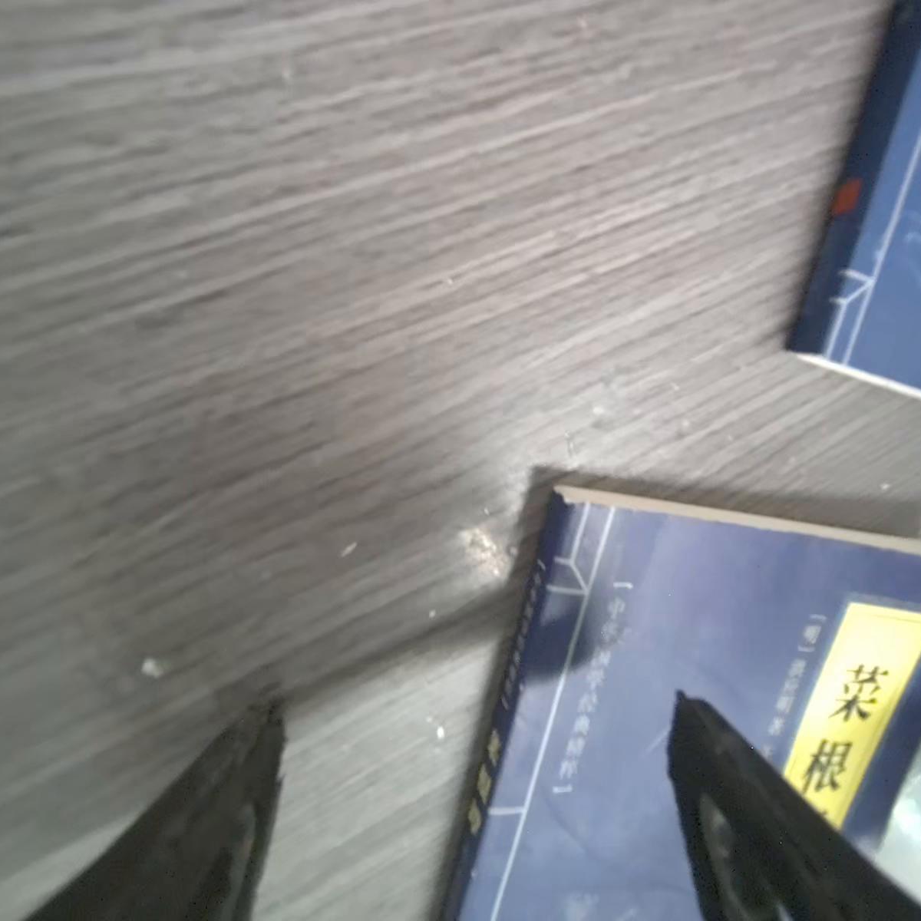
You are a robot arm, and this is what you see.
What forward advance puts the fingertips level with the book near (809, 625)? Roughly 0.029 metres.
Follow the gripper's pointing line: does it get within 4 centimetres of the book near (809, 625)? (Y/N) N
